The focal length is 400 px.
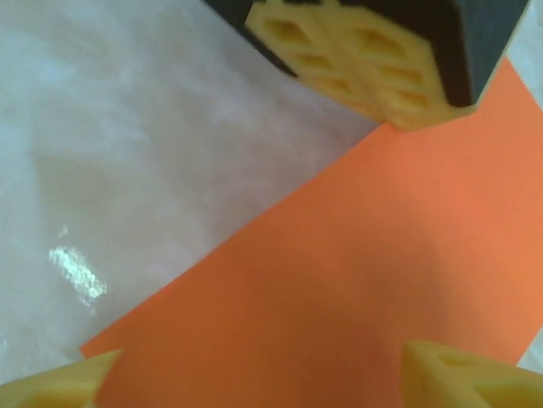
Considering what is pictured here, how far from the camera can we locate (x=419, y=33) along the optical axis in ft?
0.186

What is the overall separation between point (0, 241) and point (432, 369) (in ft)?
0.374

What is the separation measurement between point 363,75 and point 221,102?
0.078 m

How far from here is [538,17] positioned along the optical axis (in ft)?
0.823

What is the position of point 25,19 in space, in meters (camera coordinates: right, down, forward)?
(-0.079, -0.059, 0.130)

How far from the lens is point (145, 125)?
136 millimetres

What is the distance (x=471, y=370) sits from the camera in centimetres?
7.1

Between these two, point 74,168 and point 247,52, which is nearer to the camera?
point 74,168

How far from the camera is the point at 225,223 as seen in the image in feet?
0.451

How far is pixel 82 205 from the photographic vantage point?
0.122 m

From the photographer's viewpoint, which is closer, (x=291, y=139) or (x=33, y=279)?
(x=33, y=279)

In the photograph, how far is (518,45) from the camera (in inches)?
9.19

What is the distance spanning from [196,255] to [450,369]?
83 millimetres

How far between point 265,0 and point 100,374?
0.072m

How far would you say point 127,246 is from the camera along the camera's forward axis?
0.124m

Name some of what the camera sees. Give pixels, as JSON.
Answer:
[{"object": "sheet", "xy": [366, 275]}]

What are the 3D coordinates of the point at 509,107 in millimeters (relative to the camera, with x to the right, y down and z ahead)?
(90, -36, 148)

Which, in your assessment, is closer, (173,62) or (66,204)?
(66,204)
